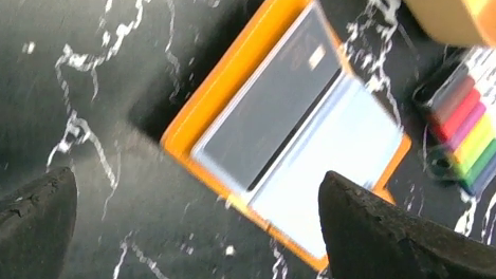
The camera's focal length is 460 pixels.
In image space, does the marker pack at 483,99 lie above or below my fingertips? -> above
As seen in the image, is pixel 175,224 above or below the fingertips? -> below
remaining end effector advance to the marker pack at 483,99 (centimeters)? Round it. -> approximately 13 cm
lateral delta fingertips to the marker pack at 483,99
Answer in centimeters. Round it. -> right by 19 cm
